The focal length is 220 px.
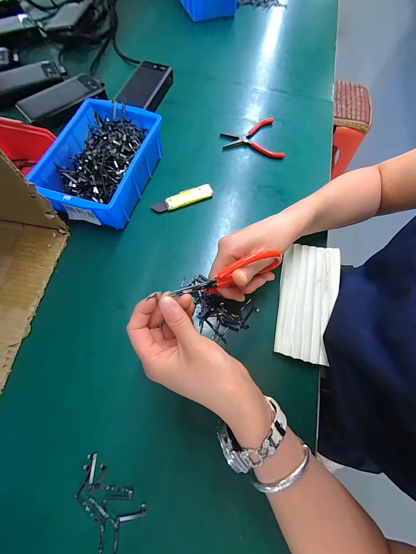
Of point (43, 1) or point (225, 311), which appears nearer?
point (225, 311)

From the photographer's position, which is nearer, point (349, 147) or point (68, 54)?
point (68, 54)

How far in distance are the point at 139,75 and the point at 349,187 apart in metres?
0.48

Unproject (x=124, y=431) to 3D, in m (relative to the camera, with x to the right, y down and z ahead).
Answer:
(-0.098, 0.183, 0.262)

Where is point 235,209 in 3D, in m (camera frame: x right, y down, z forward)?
(0.047, -0.116, 0.380)

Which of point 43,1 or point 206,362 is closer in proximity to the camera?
point 206,362

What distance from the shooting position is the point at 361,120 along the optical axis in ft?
2.97

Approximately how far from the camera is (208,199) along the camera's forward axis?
38.3cm

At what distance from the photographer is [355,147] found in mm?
966

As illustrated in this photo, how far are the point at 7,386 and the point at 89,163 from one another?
0.33 meters

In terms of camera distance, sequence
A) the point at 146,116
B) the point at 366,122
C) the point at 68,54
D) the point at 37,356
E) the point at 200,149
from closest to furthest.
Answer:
1. the point at 37,356
2. the point at 146,116
3. the point at 200,149
4. the point at 68,54
5. the point at 366,122

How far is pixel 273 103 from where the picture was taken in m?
0.48

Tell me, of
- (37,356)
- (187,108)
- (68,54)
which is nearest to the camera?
(37,356)

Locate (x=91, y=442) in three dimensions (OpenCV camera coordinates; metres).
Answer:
(-0.135, 0.191, 0.256)

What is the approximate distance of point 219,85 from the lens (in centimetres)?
51.3

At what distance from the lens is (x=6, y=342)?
0.29m

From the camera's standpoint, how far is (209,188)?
383 mm

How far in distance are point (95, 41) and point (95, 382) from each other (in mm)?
772

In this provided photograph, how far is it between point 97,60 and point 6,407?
748 millimetres

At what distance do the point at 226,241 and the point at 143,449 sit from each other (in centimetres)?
25.7

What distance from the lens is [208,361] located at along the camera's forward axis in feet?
0.62

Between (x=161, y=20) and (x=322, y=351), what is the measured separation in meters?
0.91

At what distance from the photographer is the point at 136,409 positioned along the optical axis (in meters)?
0.27
